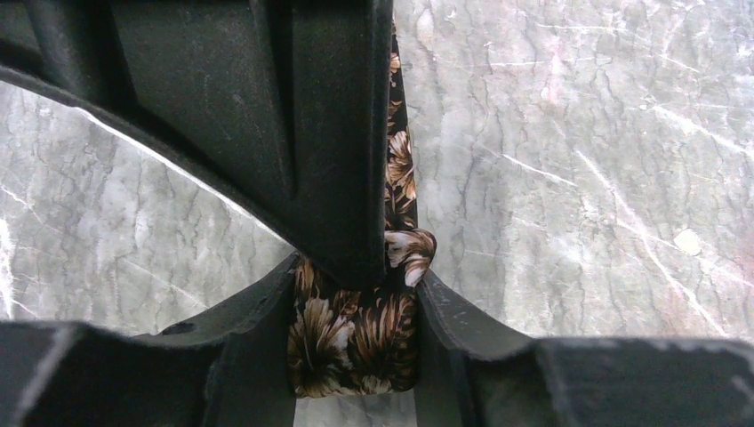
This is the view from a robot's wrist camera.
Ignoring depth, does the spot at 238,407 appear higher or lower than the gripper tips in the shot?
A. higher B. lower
B
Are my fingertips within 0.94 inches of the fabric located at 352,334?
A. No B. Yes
A
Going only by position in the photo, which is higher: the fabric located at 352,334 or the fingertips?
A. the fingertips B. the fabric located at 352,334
A
